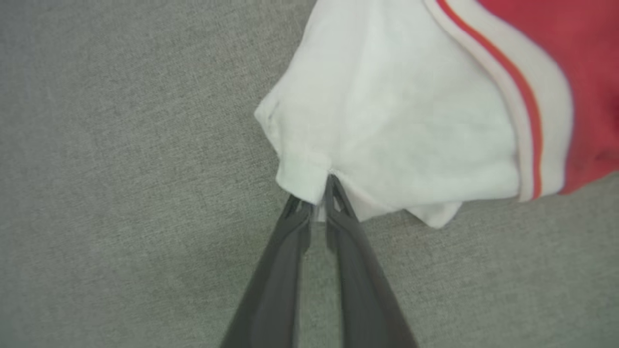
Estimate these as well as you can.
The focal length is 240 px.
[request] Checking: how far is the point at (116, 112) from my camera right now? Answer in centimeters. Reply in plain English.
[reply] From the lens, the point at (116, 112) is about 13.9 cm away.
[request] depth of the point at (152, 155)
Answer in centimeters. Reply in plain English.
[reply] Seen from the camera, the point at (152, 155) lies at a depth of 13.9 cm.
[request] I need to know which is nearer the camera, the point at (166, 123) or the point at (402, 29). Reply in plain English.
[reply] Of the point at (166, 123) and the point at (402, 29), the camera is closer to the point at (402, 29).
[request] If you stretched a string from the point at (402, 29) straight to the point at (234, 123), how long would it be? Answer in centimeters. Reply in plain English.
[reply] The point at (402, 29) and the point at (234, 123) are 10.0 cm apart.
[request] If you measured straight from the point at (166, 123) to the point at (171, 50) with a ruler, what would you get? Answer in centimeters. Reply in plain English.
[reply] The direct distance between the point at (166, 123) and the point at (171, 50) works out to 4.4 cm.
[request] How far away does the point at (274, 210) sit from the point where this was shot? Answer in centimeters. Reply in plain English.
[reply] The distance between the camera and the point at (274, 210) comes out to 13.4 cm.
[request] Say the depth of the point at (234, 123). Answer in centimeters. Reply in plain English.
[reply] The distance from the camera to the point at (234, 123) is 13.7 cm.
